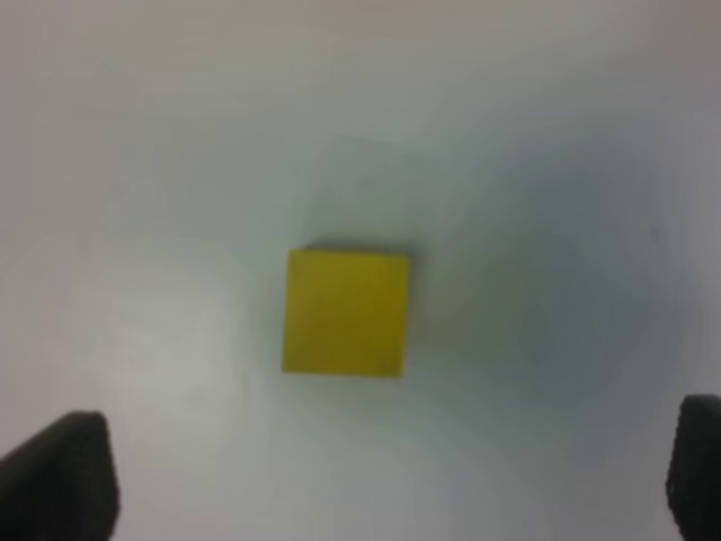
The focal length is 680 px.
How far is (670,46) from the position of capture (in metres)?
0.263

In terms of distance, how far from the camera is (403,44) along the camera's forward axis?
0.855 feet

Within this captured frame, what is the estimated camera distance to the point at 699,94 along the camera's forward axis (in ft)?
0.861

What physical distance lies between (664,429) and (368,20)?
189 millimetres

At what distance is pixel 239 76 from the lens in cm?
25.9

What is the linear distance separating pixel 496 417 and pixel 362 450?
0.170 feet

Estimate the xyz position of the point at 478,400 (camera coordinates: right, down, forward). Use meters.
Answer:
(0.043, 0.048, 0.258)

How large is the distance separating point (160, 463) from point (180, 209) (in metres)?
0.094

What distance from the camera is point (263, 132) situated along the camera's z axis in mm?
258

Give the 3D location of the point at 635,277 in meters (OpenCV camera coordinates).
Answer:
(0.103, 0.002, 0.260)

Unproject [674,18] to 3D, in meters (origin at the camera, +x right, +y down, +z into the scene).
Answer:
(0.118, -0.096, 0.263)

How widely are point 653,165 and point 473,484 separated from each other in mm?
138

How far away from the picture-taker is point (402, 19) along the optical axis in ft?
0.855

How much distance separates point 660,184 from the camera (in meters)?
0.261

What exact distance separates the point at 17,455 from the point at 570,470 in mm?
208

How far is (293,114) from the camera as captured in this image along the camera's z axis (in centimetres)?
25.9

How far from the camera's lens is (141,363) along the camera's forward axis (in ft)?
0.837
